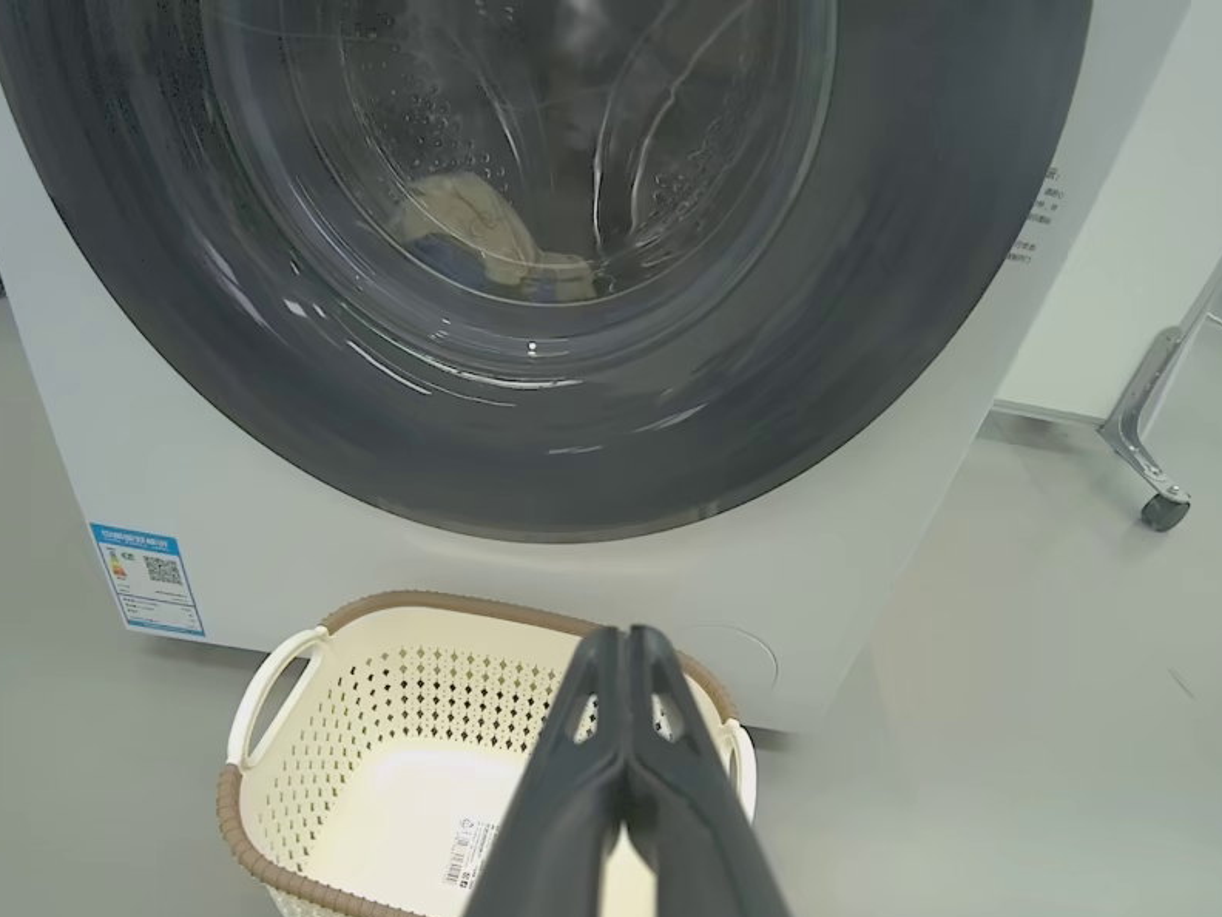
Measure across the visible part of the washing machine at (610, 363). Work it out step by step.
Actual size ≈ 58.4 cm
Opposite edges: (31, 363), (1009, 363)
Size in the image = 1009 - 31 = 978 px
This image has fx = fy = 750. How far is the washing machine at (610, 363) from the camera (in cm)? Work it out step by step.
Depth = focal length × actual size / size in the image = 750 × 58.4 / 978 = 44.8 cm
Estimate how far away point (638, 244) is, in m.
0.449
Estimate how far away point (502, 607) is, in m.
0.541
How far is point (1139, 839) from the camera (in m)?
0.637
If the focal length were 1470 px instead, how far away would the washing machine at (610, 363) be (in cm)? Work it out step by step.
Depth = focal length × actual size / size in the image = 1470 × 58.4 / 978 = 87.8 cm
